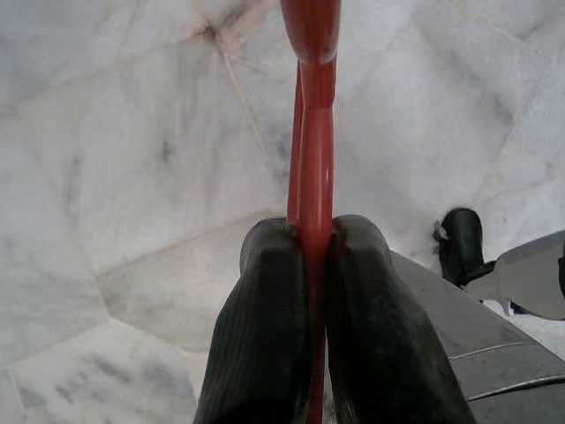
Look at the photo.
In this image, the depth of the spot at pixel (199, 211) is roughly 631 mm.
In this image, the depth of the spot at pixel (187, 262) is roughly 640 mm.
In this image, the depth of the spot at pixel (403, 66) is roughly 606 mm.
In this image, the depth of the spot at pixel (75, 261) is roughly 643 mm.
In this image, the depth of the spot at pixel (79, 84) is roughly 617 mm.
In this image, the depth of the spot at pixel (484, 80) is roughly 606 mm.
